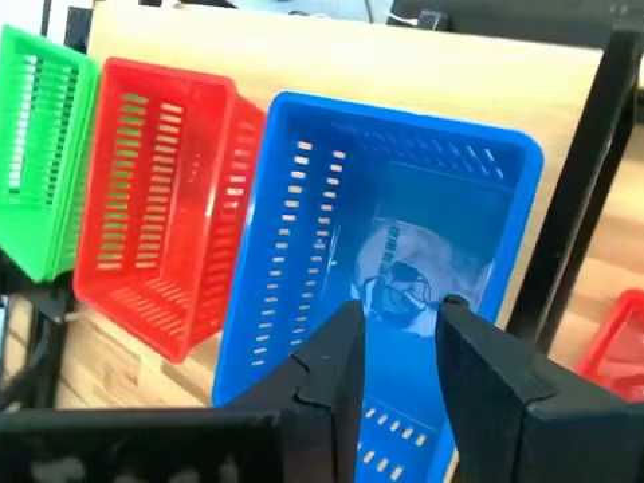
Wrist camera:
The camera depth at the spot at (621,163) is 28.9 cm.
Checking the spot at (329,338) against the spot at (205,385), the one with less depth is the spot at (329,338).
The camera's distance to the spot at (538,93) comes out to 18.7 cm.
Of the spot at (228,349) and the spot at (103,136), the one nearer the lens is the spot at (228,349).
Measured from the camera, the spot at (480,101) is 20.1 cm away.
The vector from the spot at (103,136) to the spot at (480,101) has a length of 23.7 cm.
